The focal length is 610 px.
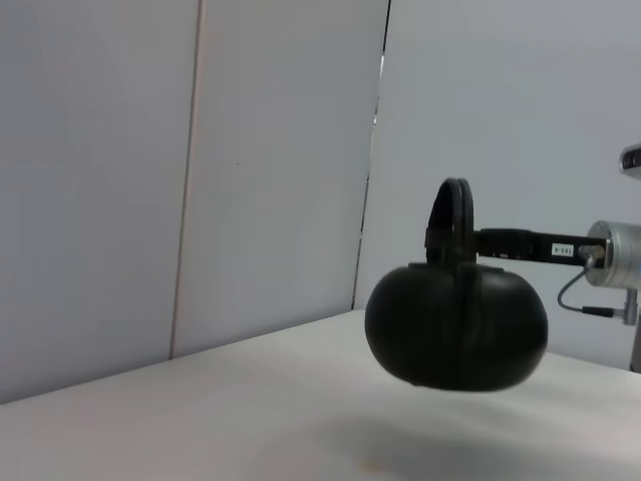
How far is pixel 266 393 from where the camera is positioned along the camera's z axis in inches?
22.53

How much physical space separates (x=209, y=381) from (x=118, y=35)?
324 mm

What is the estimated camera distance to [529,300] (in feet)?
1.35

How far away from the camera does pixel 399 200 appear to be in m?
0.95

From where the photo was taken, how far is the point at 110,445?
0.44 meters

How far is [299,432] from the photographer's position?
19.51 inches

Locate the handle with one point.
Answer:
(450, 225)

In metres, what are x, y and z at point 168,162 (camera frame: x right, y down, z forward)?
(-0.149, -0.076, 0.596)

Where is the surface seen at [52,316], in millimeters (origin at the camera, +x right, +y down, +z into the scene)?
(-225, 64, 515)

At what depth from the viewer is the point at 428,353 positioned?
0.40 meters

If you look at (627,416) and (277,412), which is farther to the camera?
(627,416)

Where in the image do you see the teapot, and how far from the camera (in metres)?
(457, 325), 0.393 metres

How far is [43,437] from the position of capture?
1.444 ft

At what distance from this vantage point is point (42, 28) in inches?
18.41

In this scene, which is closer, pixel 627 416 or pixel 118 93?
pixel 118 93

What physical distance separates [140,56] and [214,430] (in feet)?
1.08

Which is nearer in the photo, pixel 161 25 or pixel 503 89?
pixel 161 25

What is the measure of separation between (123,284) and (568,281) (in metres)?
0.59

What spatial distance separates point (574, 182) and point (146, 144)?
569 mm
